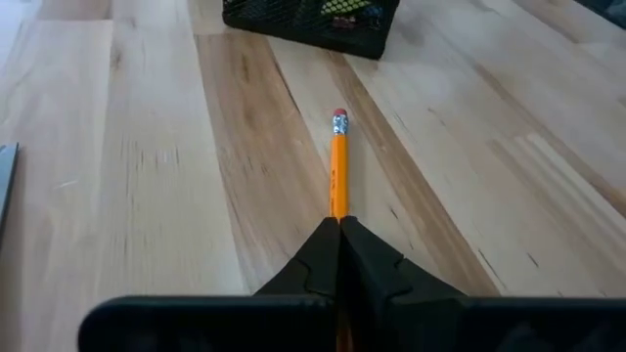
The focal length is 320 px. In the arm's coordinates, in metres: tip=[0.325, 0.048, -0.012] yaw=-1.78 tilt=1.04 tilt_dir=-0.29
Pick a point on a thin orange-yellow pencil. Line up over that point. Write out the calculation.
Thin orange-yellow pencil: at (339, 118)
Where the gripper would land: (341, 241)
Offset right in the image ≈ 0.002 m
Offset up in the image ≈ 0.060 m
Image right, in the arm's axes = (cos(yaw), sin(yaw)) = (cos(-1.78), sin(-1.78)) = (-0.208, -0.978)
Image up, in the arm's axes = (-sin(yaw), cos(yaw)) = (0.978, -0.208)
Move = offset right × image right + offset up × image up = 0.002 × (-0.208, -0.978) + 0.060 × (0.978, -0.208) = (0.058, -0.014) m
New position = tip + move = (0.325, 0.048) + (0.058, -0.014) = (0.383, 0.034) m
Distance to move = √(0.058² + (-0.014)²) = 0.060 m
Lined up before moving (within 0.02 m)? 0.060 ≥ 0.02, so no
